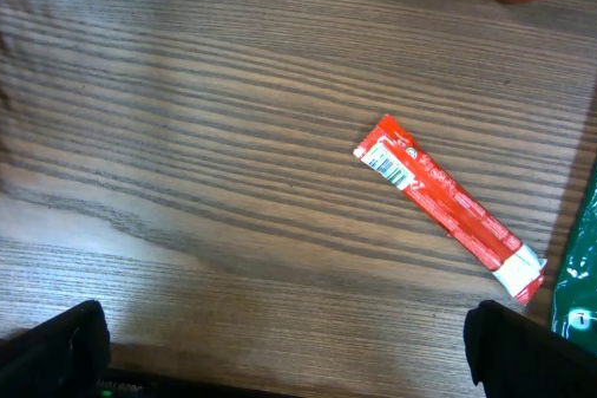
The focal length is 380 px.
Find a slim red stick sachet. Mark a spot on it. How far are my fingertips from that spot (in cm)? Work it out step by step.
Where the fingertips would meet: at (289, 322), depth ≈ 9.5 cm
Slim red stick sachet: at (391, 151), depth ≈ 24.5 cm
Forward = object depth - fingertip depth = 24.5 - 9.5 = 15.0 cm
Right of the fingertips ≈ 6.3 cm
Down from the fingertips ≈ -5.6 cm
Straight-line distance = sqrt(forward^2 + right^2 + down^2) = sqrt(15.0^2 + 6.3^2 + (-5.6)^2) = 17.2 cm
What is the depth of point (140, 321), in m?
0.27
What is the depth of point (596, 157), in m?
0.25
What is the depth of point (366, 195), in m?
0.25
